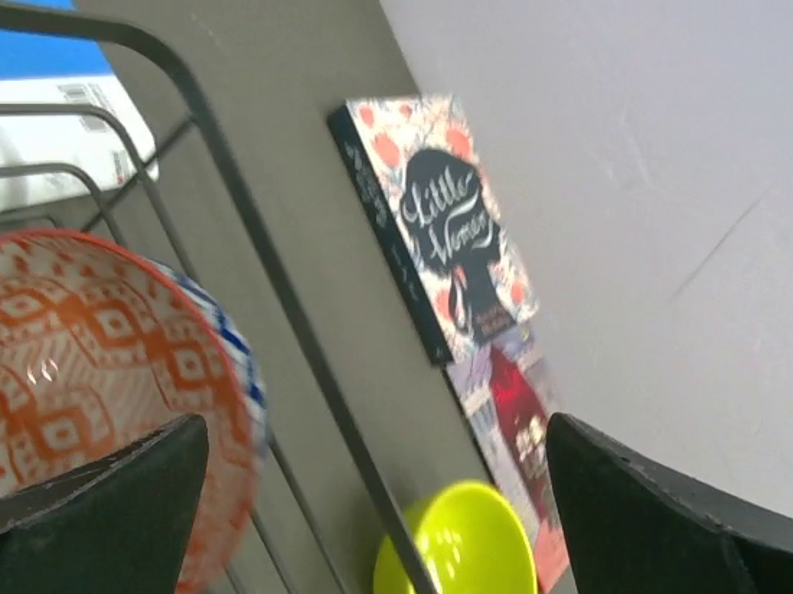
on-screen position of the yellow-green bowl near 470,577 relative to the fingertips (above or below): below
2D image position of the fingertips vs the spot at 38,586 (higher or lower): higher
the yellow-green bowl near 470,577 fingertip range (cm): 24.1
